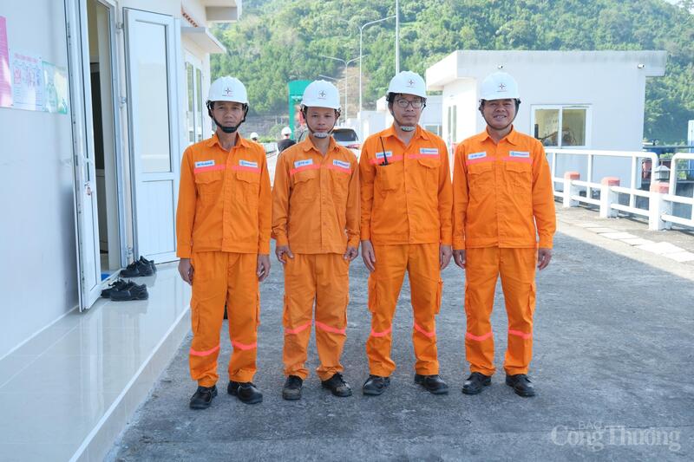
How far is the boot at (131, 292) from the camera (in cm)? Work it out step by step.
Opposite edges: (109, 295), (148, 294)
Real size ≈ 30.9 cm
Apparent size = √((148 - 109)² + (295 - 294)²) = 39 px
Focal length ≈ 680 px
Distance from the camera = focal length · real size / apparent size = 680 · 30.9 / 39 = 538.8 cm
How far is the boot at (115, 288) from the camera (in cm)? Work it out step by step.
Opposite edges: (101, 296), (130, 280)
Real size ≈ 27.3 cm
Apparent size = √((130 - 101)² + (296 - 280)²) = 33 px
Distance from the camera = focal length · real size / apparent size = 680 · 27.3 / 33 = 562.5 cm
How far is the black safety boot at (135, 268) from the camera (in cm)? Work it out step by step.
Opposite edges: (119, 272), (156, 269)
Real size ≈ 34.2 cm
Apparent size = √((156 - 119)² + (272 - 269)²) = 37 px
Distance from the camera = focal length · real size / apparent size = 680 · 34.2 / 37 = 628.5 cm
